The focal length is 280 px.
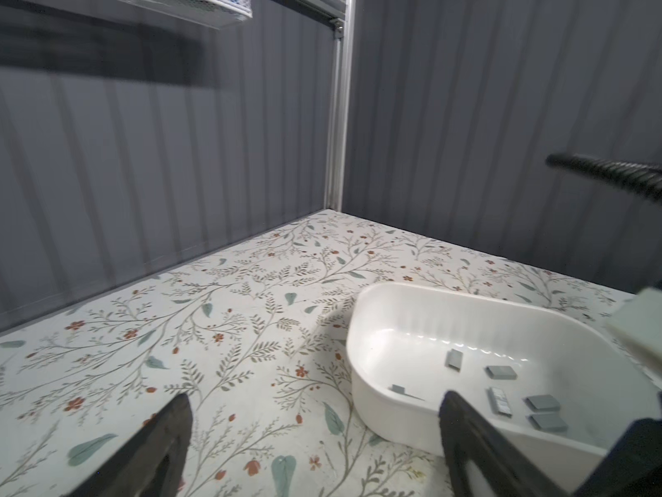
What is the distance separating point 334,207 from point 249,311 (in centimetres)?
55.1

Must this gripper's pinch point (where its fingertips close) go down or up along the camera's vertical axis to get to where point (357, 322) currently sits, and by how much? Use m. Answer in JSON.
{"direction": "down", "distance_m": 0.021}

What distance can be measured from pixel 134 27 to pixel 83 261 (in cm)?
32.2

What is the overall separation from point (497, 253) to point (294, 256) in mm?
472

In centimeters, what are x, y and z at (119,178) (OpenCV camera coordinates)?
(-32.2, -9.9, 40.4)

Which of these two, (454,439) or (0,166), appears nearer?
(454,439)

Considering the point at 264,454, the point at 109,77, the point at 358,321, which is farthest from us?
the point at 109,77

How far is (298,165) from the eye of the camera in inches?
28.70

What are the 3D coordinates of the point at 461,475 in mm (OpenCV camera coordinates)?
(38, 63, 84)

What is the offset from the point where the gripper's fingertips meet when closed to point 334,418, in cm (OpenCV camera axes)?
(0.9, 9.7, 16.6)

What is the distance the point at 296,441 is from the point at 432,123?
0.659 m

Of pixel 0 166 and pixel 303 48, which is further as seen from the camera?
pixel 303 48

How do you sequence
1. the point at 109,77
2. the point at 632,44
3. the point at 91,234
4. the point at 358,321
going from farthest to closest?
the point at 632,44 > the point at 91,234 > the point at 109,77 > the point at 358,321

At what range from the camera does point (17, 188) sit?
0.319 m

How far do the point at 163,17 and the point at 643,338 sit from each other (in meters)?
0.578

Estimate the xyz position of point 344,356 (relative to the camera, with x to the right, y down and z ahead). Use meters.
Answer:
(0.015, 0.118, 0.327)

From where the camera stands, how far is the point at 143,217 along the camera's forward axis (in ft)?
1.470

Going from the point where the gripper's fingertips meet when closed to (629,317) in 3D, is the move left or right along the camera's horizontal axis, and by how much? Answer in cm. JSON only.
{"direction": "right", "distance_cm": 11.8}

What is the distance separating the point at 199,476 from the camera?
20.6 centimetres

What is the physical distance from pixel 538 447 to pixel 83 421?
0.358 metres

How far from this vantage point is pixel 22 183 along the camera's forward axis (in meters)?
0.321

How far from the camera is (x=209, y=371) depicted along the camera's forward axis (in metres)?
0.293

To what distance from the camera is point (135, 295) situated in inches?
15.46

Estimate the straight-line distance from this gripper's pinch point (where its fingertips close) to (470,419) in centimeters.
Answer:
4.8

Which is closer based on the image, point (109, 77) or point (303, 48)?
point (109, 77)

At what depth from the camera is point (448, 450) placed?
9.1 cm

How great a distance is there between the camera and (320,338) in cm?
35.1
